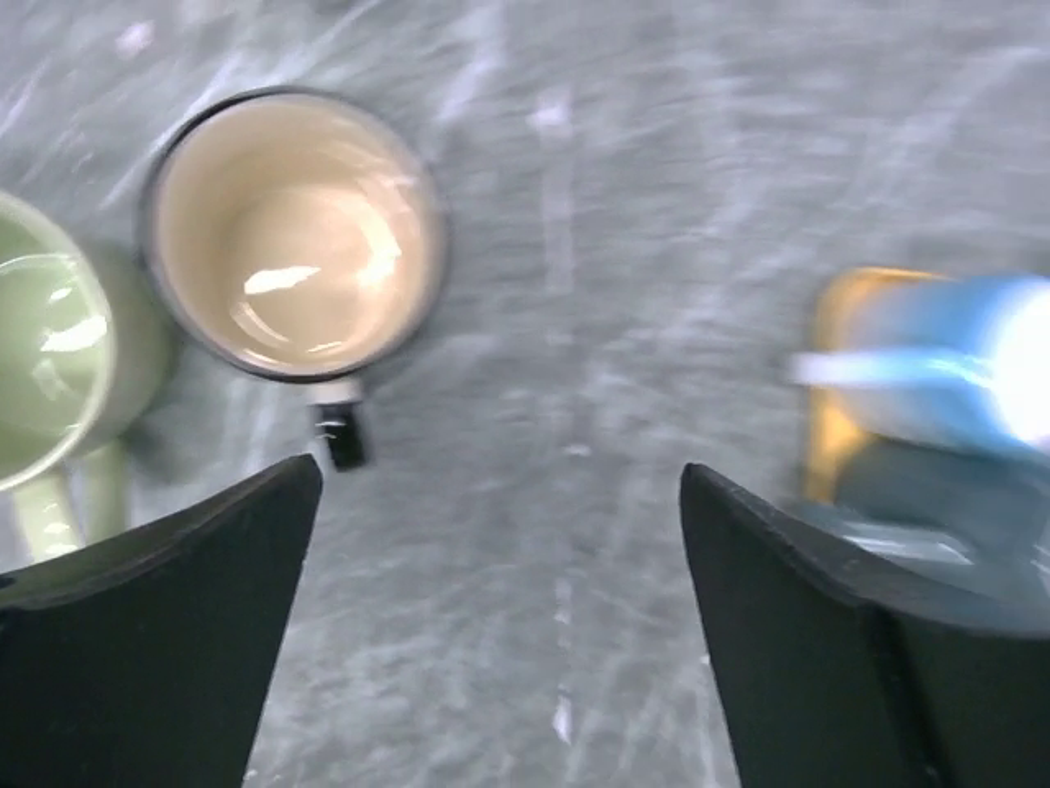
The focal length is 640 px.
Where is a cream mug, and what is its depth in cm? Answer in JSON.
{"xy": [297, 230], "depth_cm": 27.3}
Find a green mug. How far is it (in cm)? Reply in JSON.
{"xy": [50, 363], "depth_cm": 25.3}
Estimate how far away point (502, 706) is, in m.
0.316
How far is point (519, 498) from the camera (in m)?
0.312
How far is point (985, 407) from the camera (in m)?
0.276
